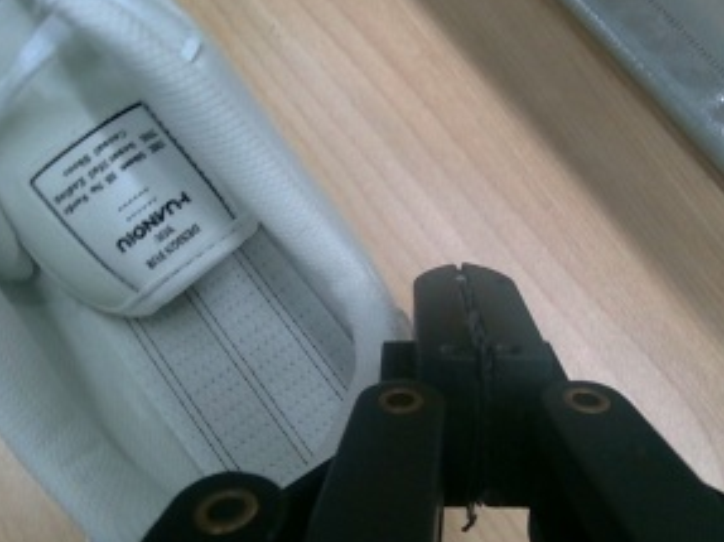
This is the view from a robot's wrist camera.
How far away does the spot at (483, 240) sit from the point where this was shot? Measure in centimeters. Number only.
19.0
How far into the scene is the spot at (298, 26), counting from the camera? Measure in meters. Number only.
0.214
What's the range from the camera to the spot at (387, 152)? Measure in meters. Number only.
0.200
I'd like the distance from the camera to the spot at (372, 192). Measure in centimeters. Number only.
19.7
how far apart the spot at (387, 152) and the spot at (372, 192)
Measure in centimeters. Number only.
1.6
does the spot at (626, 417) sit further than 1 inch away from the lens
Yes
